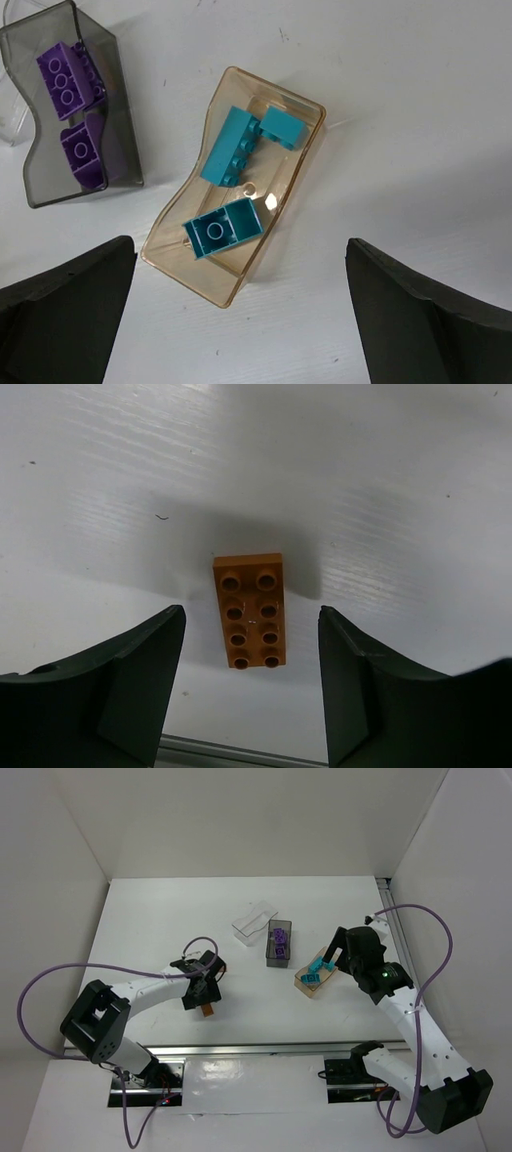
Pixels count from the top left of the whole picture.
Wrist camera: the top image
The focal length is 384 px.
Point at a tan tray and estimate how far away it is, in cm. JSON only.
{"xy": [215, 283], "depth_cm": 34.2}
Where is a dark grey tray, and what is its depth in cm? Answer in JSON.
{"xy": [35, 33], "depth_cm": 33.6}
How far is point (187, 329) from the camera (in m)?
0.35
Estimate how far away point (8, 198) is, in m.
0.40
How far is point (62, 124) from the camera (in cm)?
35.1
